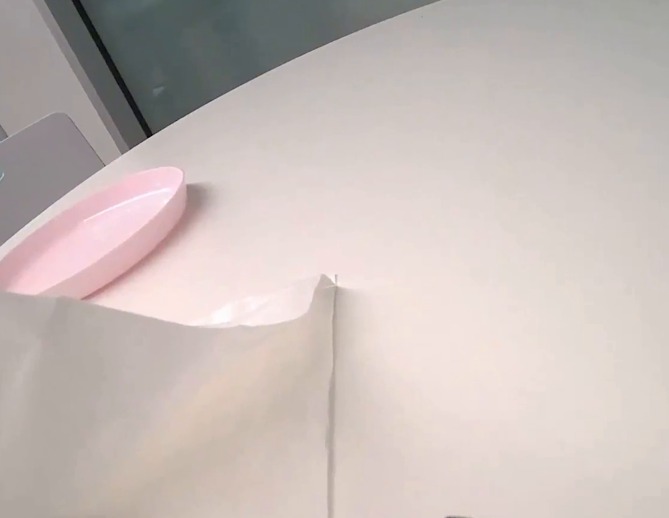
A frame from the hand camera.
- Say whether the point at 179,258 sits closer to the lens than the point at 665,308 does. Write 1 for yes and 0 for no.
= 0
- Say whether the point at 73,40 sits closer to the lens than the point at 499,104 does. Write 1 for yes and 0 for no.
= 0
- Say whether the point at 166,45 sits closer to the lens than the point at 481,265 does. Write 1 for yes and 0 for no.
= 0
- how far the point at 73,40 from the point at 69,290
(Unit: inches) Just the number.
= 41.3
